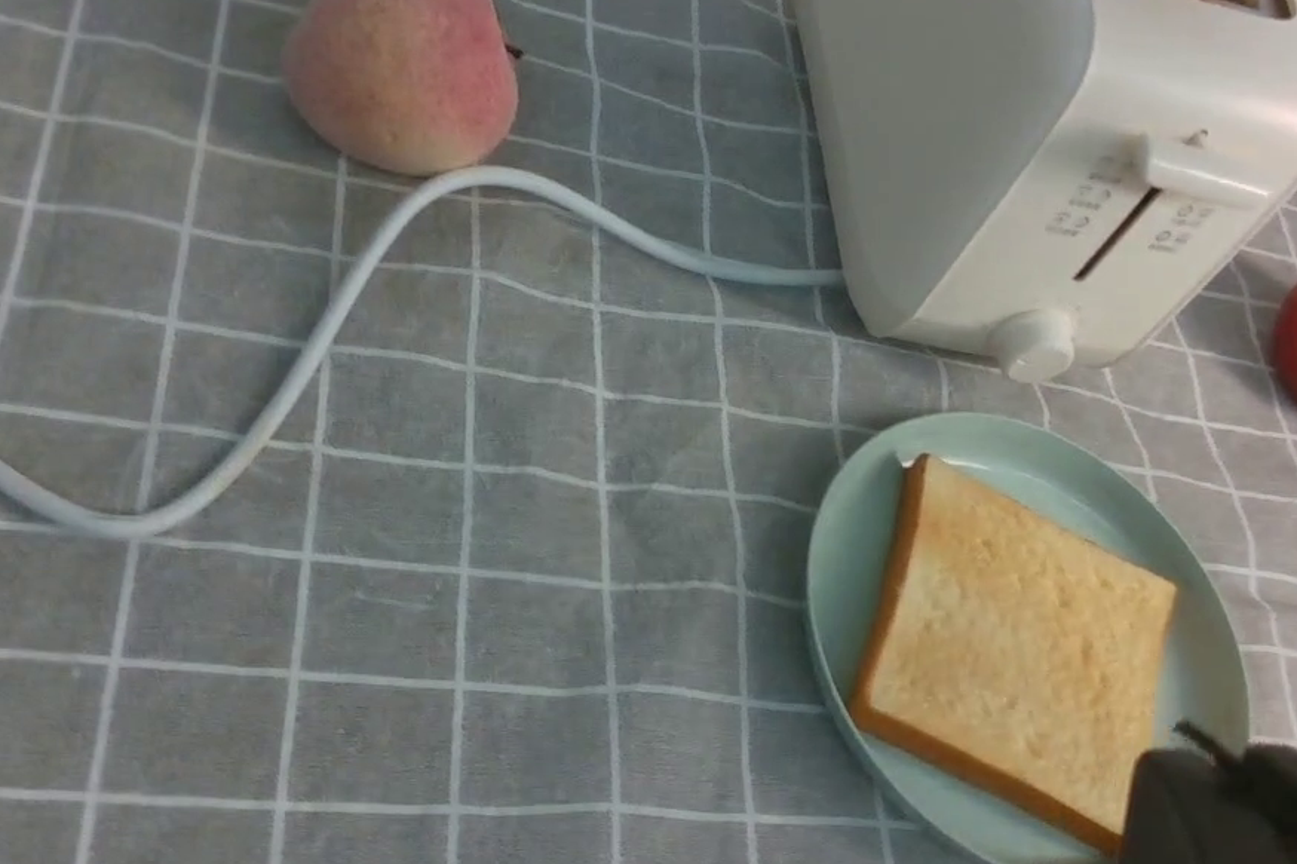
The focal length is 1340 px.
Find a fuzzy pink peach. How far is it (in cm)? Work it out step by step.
Location: (395, 61)
Opposite edges: (292, 99), (504, 35)
Apparent span = sqrt((504 - 292)^2 + (99 - 35)^2) = 221 px
True span: about 7.3 cm
Depth = focal length * true span / apparent span = 1340 * 7.3 / 221 = 44.3 cm
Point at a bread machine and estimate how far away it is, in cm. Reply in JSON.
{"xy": [1081, 116], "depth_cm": 41.6}
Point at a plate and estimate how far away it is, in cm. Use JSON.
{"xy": [1015, 455], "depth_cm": 51.4}
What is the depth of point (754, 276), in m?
0.524
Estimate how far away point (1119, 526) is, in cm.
51.7
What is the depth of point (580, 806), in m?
0.400
